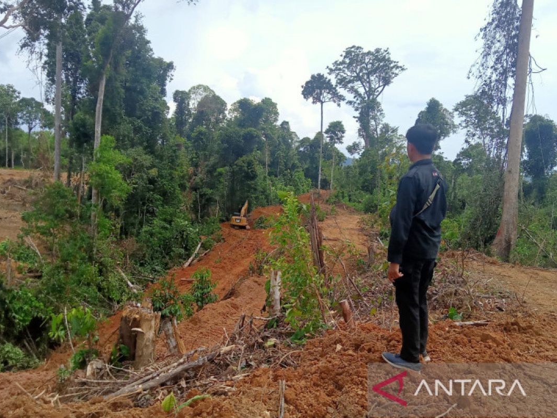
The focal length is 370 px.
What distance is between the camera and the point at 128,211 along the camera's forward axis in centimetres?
1590

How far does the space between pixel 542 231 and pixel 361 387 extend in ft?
34.2

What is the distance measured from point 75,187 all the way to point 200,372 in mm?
16925

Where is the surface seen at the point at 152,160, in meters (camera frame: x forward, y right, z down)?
(16.39, -5.57, -2.14)

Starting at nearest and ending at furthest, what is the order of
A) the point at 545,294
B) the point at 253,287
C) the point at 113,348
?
the point at 113,348
the point at 545,294
the point at 253,287

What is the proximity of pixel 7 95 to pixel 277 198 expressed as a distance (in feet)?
86.8

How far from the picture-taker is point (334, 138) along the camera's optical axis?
119ft

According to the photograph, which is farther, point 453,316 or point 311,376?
point 453,316

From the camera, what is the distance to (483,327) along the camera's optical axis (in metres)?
3.46

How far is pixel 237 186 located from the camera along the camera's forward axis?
72.3ft

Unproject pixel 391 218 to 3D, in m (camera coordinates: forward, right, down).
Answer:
(2.61, 0.79, 0.07)

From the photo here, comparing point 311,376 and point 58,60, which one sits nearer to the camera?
point 311,376

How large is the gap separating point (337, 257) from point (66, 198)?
9.23 m

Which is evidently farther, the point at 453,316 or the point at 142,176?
the point at 142,176

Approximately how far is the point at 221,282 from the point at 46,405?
10340 millimetres

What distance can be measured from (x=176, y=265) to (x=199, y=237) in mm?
2118

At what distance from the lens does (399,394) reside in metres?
2.30

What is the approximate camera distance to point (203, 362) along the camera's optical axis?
289 centimetres

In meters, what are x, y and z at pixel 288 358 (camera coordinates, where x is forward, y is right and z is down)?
(3.10, 0.08, 1.24)

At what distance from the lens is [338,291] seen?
4.97 meters

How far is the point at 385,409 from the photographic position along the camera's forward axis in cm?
217

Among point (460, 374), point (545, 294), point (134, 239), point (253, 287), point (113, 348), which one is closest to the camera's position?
point (460, 374)

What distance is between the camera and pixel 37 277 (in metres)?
11.1
